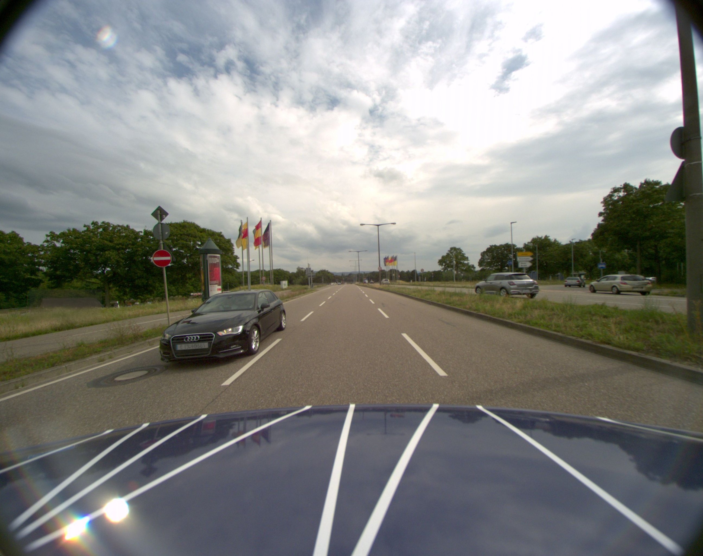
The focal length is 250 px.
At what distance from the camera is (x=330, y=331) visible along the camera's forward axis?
818 centimetres

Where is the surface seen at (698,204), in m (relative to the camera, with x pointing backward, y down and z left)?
(-4.28, -1.31, -5.99)

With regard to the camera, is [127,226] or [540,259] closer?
[127,226]

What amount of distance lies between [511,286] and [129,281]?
4529 centimetres

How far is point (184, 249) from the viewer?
34.8 metres

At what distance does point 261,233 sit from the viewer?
223 feet

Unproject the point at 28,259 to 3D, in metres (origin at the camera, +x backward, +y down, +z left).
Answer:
(-29.47, -2.56, 38.78)

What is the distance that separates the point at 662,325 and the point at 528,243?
253ft

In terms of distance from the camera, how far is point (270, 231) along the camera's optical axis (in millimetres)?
71191

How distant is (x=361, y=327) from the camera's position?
30.0 feet

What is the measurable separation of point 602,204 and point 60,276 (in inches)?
2761

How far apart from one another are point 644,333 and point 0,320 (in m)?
32.0

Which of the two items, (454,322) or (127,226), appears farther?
(127,226)

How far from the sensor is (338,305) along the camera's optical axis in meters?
16.6

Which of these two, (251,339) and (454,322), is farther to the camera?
(454,322)

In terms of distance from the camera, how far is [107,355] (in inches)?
242

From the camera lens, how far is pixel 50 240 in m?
29.8

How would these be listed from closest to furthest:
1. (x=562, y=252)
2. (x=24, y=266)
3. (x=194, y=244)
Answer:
(x=24, y=266)
(x=194, y=244)
(x=562, y=252)

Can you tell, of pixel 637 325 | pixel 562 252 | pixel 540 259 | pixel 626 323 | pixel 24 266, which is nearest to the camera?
pixel 637 325

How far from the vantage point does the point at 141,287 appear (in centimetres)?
4092

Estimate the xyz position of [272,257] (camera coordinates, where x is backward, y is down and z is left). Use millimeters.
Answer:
(-70888, -6757, 22912)

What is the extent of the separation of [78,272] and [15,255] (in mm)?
6040

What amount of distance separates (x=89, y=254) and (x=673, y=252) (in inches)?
2957
